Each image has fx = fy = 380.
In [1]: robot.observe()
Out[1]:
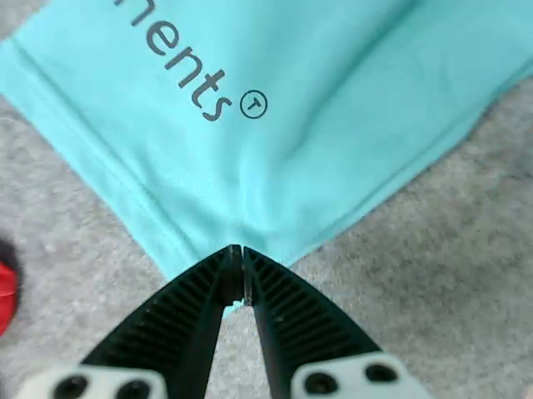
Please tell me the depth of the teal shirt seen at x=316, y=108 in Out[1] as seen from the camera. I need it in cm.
About 17.2 cm.
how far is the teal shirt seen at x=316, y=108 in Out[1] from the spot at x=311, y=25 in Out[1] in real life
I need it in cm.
About 3.5 cm.
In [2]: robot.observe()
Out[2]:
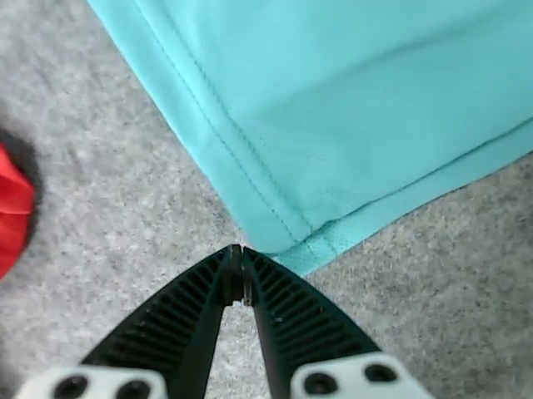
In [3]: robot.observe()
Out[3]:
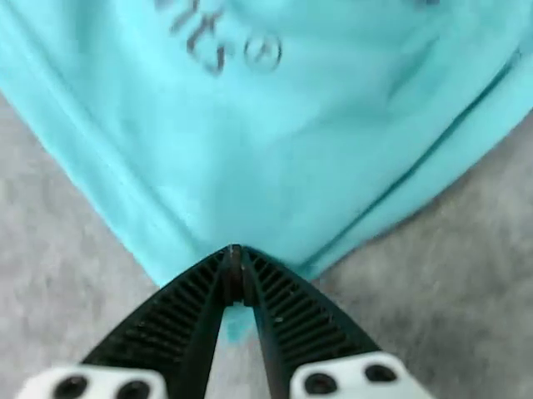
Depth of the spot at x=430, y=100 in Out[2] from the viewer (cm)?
About 12.4 cm.
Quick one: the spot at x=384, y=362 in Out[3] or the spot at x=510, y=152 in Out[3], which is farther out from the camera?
The spot at x=510, y=152 in Out[3].
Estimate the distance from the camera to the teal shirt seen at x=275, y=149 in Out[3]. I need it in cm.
About 11.8 cm.
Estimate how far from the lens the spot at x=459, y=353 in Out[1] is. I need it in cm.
About 19.8 cm.
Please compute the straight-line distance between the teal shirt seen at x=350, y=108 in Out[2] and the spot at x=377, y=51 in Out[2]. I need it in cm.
About 1.9 cm.
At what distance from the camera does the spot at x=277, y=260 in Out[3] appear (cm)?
About 12.4 cm.
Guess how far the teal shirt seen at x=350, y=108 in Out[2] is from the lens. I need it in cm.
About 12.5 cm.
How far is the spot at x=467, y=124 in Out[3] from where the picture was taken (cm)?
About 11.2 cm.
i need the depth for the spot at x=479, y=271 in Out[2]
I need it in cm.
About 13.7 cm.
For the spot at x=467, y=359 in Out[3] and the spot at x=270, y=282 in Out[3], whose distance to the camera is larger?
The spot at x=467, y=359 in Out[3].
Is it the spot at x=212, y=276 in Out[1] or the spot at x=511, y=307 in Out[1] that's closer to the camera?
The spot at x=212, y=276 in Out[1].
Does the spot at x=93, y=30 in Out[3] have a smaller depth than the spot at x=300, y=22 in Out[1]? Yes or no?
Yes.
